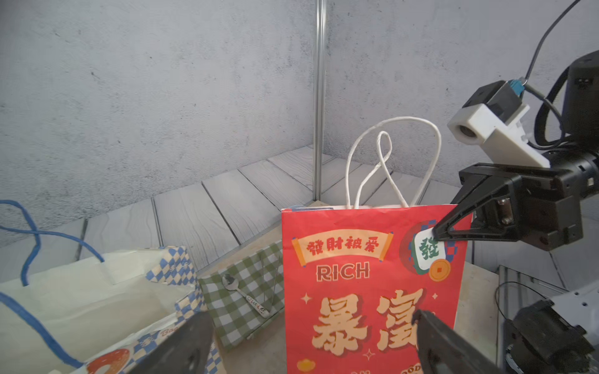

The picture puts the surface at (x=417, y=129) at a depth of 0.67 m.
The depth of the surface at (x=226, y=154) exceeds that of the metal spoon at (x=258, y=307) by 0.13 m.
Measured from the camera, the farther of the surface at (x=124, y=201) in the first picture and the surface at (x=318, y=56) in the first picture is the surface at (x=318, y=56) in the first picture.
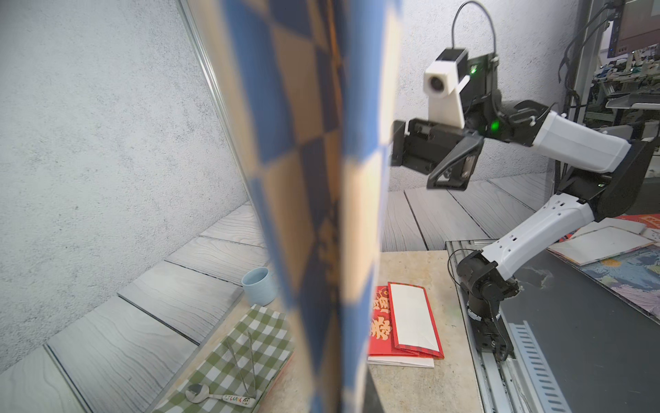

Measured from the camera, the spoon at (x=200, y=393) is 0.50 m away.
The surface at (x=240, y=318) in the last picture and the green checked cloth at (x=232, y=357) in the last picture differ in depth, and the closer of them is the green checked cloth at (x=232, y=357) in the last picture.
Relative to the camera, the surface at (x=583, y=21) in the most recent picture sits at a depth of 0.51 m.
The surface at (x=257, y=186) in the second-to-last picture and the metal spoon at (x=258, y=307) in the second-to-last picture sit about 0.37 m from each other.
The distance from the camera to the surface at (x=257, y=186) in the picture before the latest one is 0.74 m.
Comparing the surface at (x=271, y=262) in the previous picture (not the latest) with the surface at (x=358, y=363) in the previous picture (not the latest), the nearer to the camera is the surface at (x=358, y=363) in the previous picture (not the latest).
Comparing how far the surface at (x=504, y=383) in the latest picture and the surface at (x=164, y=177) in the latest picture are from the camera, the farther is the surface at (x=164, y=177) in the latest picture.
